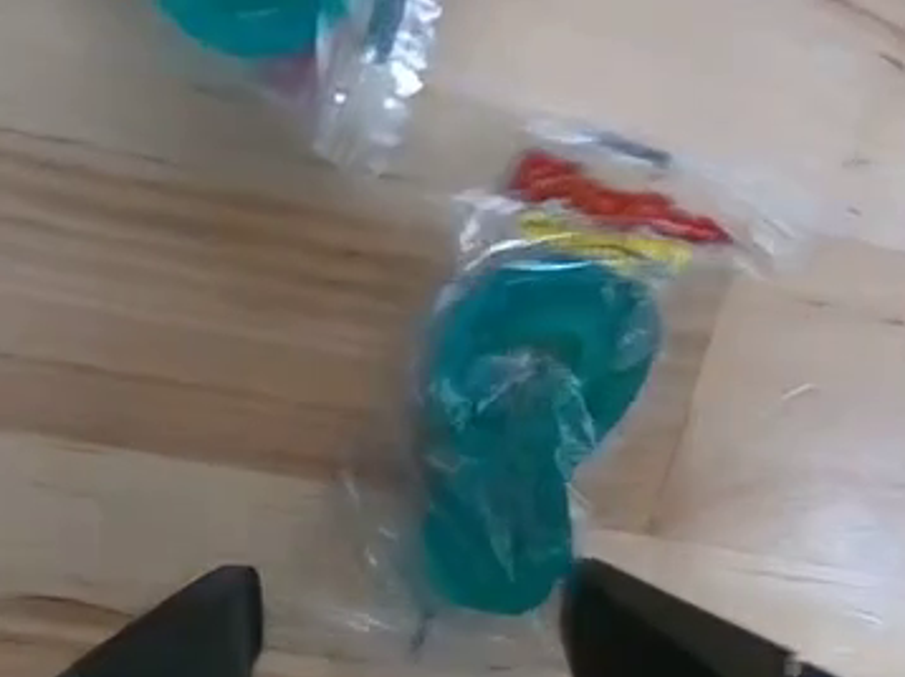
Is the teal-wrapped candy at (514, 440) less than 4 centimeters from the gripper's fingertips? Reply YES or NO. YES
